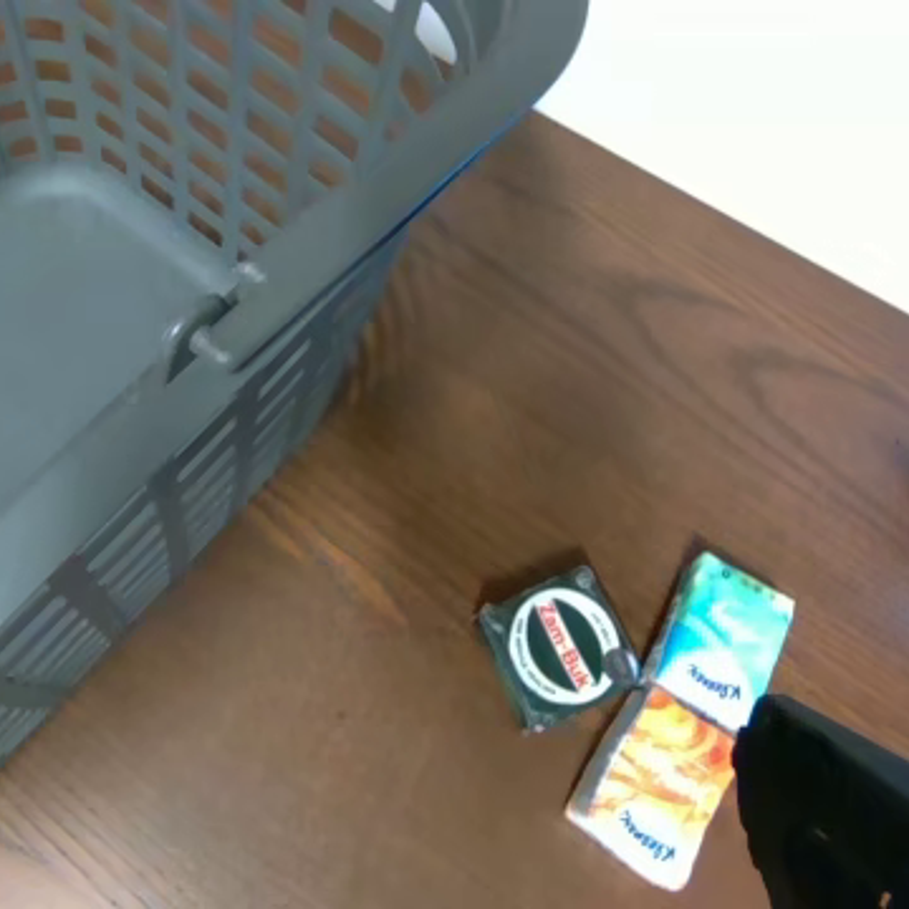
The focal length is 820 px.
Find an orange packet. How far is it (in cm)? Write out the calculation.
Position in the image: (657, 778)
Edges: (616, 857), (699, 719)
Size in pixels = sqrt((699 - 616)**2 + (857 - 719)**2) = 161 px
Real size ~ 7.5 cm
Distance = focal length * real size / size in pixels = 820 * 7.5 / 161 = 38.2 cm
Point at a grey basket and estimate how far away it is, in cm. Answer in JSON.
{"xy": [6, 225], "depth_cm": 47.8}
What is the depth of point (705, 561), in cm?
42.1
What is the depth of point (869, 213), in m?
0.488
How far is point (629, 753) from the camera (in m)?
0.381
